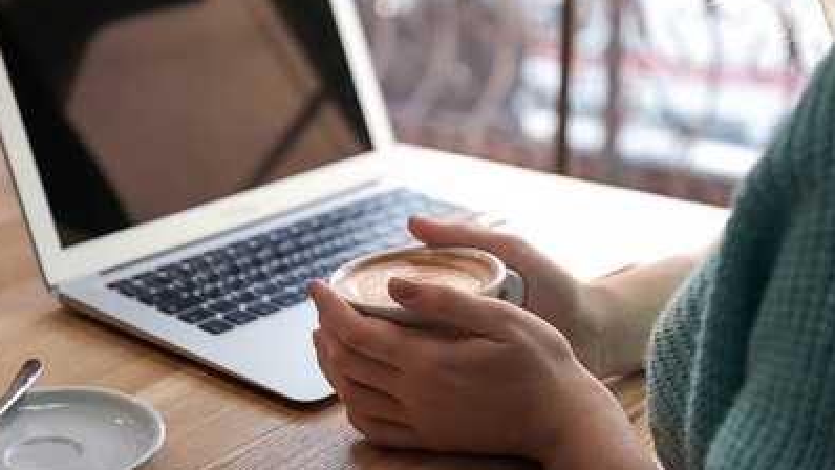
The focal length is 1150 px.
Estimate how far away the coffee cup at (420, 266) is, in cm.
78.2
